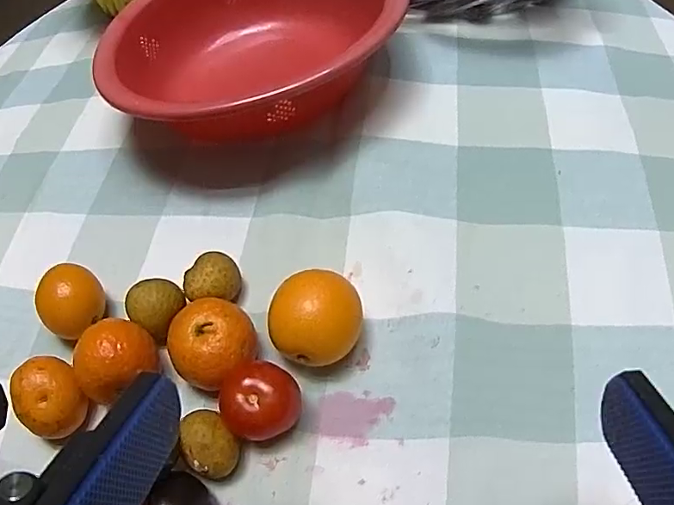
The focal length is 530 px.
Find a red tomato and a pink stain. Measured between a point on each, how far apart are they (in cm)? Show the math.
Red tomato: pixel (260, 397), depth ≈ 17.9 cm
Pink stain: pixel (346, 416), depth ≈ 20.1 cm
Offset across the image ≈ 3.3 cm
Depth offset = 20.1 − 17.9 = 2.2 cm
Straight-line distance = √(offset across the image² + depth offset²) = √(3.3² + 2.2²) = 4.0 cm
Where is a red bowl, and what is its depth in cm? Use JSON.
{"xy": [246, 43], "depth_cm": 35.4}
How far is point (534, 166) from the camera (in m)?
0.27
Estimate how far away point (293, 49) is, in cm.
34.5
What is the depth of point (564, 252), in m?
0.24
